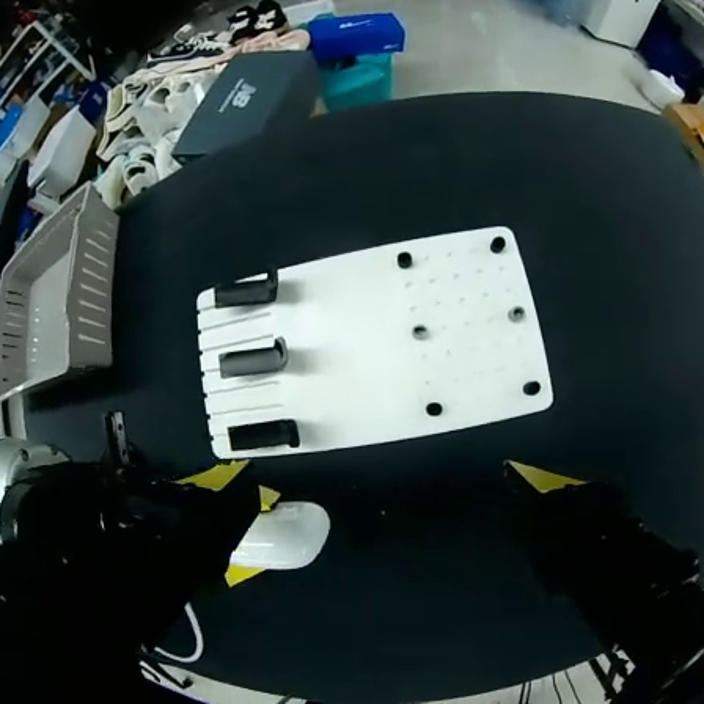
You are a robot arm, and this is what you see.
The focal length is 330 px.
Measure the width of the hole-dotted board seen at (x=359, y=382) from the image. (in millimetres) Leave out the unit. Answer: 157
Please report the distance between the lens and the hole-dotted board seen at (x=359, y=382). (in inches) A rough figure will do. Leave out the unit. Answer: 10
